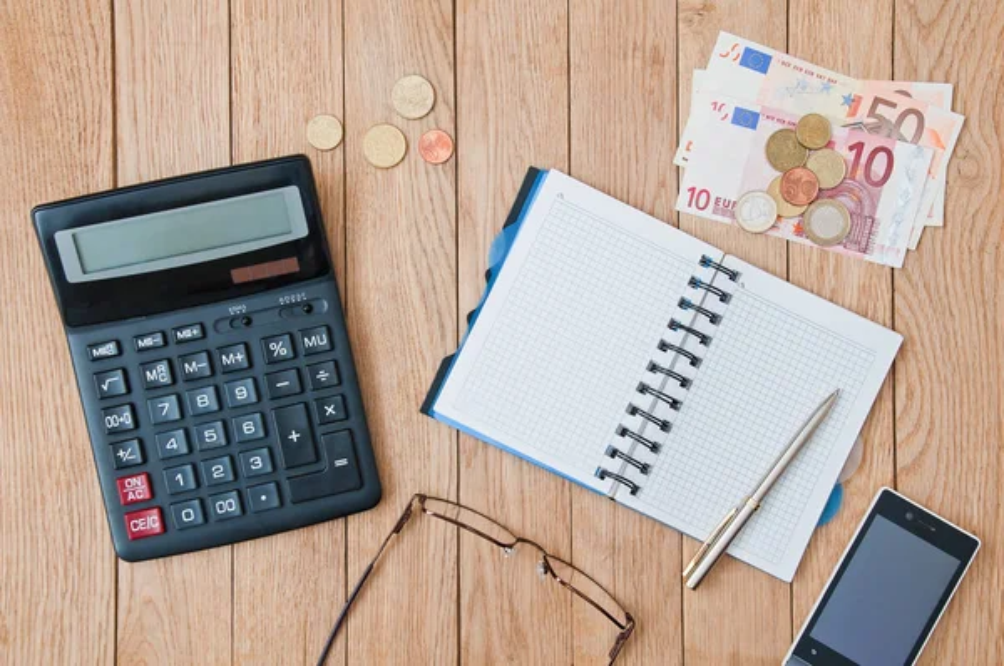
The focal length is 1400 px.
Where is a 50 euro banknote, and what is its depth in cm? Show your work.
Pixel: (835, 102)
Endpoints: (712, 52), (952, 149)
Apparent size = √((952 − 712)² + (149 − 52)²) = 259 px
Actual size ≈ 14.2 cm
Depth = focal length × actual size / apparent size = 1400 × 14.2 / 259 = 76.8 cm
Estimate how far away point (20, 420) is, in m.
0.749
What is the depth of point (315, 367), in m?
0.736
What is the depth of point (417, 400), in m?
0.756
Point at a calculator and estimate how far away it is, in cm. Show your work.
Pixel: (210, 357)
Endpoints: (166, 179), (253, 537)
Apparent size = √((253 − 166)² + (537 − 179)²) = 368 px
Actual size ≈ 19.3 cm
Depth = focal length × actual size / apparent size = 1400 × 19.3 / 368 = 73.4 cm
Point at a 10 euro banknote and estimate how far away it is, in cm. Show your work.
Pixel: (750, 169)
Endpoints: (693, 153), (917, 206)
Apparent size = √((917 − 693)² + (206 − 153)²) = 230 px
Actual size ≈ 12.6 cm
Depth = focal length × actual size / apparent size = 1400 × 12.6 / 230 = 76.7 cm
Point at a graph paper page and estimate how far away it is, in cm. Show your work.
Pixel: (568, 328)
Endpoints: (511, 449), (628, 208)
Apparent size = √((628 − 511)² + (449 − 208)²) = 268 px
Actual size ≈ 14.5 cm
Depth = focal length × actual size / apparent size = 1400 × 14.5 / 268 = 75.7 cm
